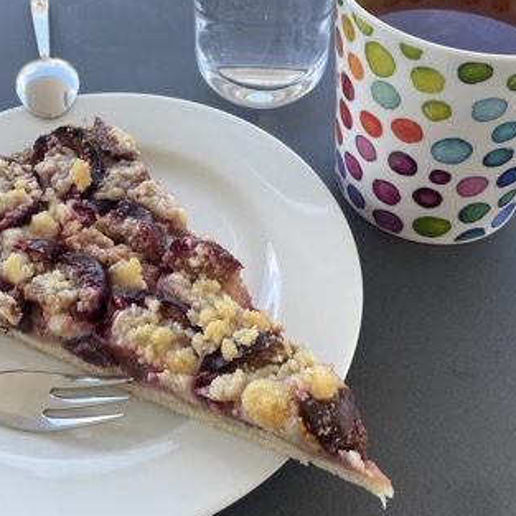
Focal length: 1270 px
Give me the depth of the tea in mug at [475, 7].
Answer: 45.2 cm
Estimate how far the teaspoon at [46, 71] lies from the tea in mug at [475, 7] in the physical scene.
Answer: 17.1 cm
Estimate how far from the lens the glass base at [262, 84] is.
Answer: 51.9 cm
